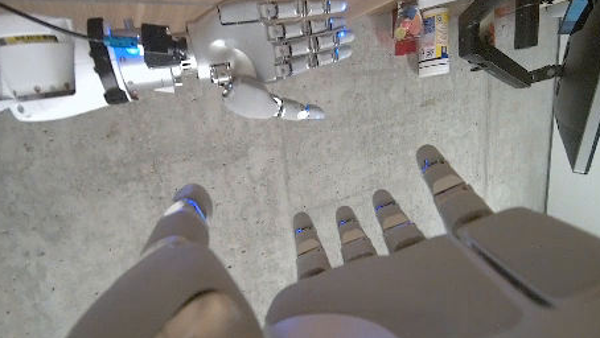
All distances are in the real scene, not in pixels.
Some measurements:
direct distance the point at (40, 239)–the point at (426, 227): 52.7 inches
direct distance the point at (118, 19)–the point at (332, 211): 30.2 inches
direct distance the point at (329, 219)–the point at (140, 85): 32.1 inches
